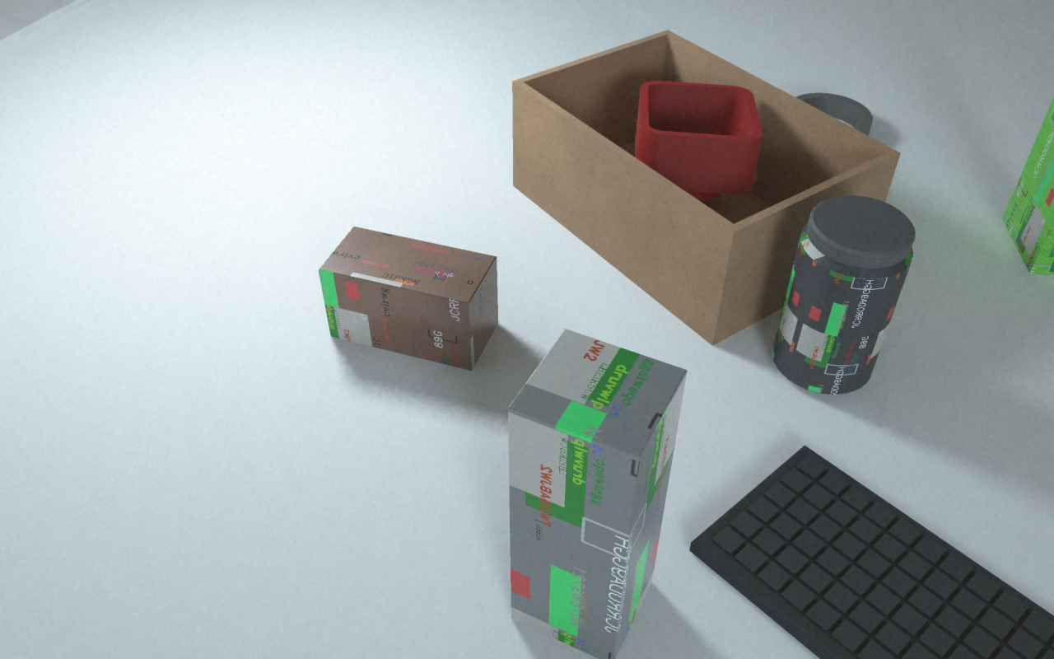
[request] distance camera the jar at (842, 293)
[reply] 67.8 cm.
[request] When you look at this photo, can you tell me which of the two, the bin at (699, 151) or the box at (589, 488), is positioned farther away from the camera that took it?
[reply] The bin.
[request] Camera distance of point (1028, 268)?
[reply] 87.2 cm.
[request] Give me the range from the camera to point (821, 539).
[reply] 63.2 cm.
[request] Which would the camera see as farther away: point (225, 74) or point (870, 270)?
[reply] Point (225, 74).
[request] Looking at this photo, would you say point (1038, 516) is nearer to the camera than point (983, 297)? (yes/no)
[reply] Yes.
[request] Depth to point (586, 264), please.
[reply] 87.8 cm.
